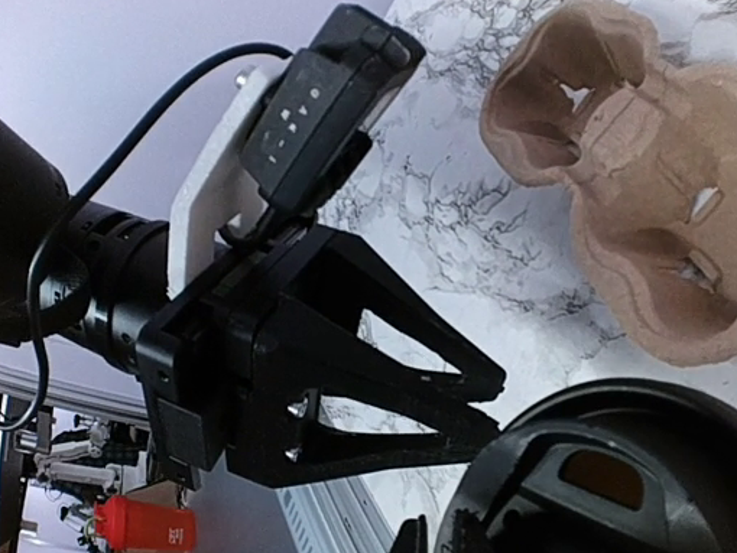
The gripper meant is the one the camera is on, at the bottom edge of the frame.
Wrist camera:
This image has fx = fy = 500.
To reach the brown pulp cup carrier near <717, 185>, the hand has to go right.
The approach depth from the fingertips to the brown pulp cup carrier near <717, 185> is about 5.1 in.
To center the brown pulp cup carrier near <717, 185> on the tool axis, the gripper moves 4.8 in to the right and 1.7 in up.
